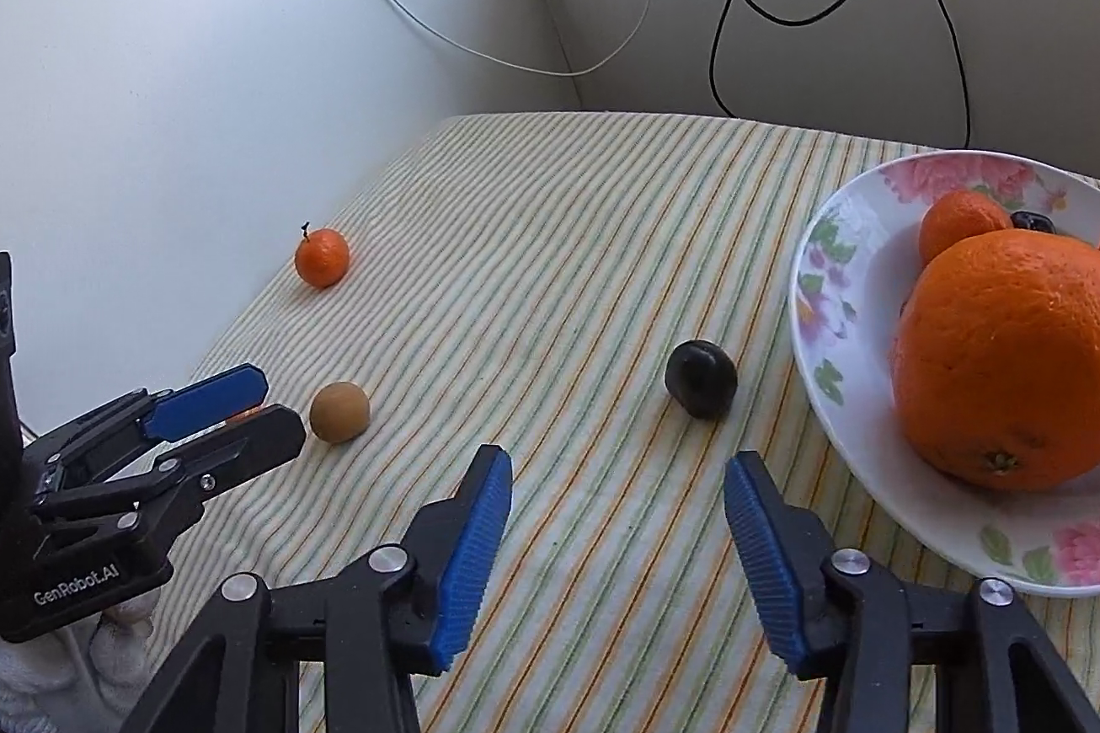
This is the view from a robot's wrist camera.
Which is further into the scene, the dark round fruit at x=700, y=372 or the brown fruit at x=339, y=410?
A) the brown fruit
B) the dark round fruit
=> A
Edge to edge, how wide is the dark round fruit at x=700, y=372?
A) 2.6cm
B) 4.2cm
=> A
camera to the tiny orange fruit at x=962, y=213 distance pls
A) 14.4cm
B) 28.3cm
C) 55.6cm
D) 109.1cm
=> A
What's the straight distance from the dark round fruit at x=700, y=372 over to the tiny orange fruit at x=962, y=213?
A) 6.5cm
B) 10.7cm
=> B
